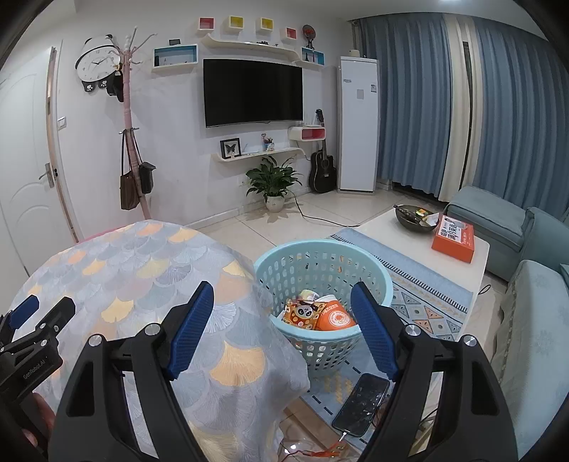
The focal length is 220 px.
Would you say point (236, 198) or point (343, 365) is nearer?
point (343, 365)

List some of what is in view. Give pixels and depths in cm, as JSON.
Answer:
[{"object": "orange cup", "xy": [334, 316], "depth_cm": 41.4}, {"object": "panda-printed packet", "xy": [301, 315], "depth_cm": 43.5}, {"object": "phone", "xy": [361, 405], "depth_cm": 35.2}, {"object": "light blue basket", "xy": [382, 281], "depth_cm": 38.1}]

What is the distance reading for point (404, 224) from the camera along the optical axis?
101.4cm

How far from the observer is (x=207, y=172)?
5.936ft

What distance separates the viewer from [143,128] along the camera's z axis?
51.53 inches

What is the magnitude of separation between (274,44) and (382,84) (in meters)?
1.431

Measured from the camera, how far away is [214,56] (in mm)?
1383

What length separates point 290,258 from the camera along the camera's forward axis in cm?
50.1

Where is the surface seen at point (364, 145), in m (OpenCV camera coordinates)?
(0.948, -1.013, 2.325)

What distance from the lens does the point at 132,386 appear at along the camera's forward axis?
13.7cm

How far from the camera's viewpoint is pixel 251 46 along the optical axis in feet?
4.783

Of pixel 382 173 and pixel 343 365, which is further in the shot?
pixel 382 173

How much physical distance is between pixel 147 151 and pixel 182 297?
1654mm

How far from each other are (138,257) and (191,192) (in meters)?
1.613

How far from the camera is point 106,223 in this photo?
1.362 meters

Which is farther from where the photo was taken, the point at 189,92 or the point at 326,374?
the point at 189,92

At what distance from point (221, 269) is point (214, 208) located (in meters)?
1.801

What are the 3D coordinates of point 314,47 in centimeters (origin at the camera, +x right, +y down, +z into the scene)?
(35.7, -216.9, 189.3)
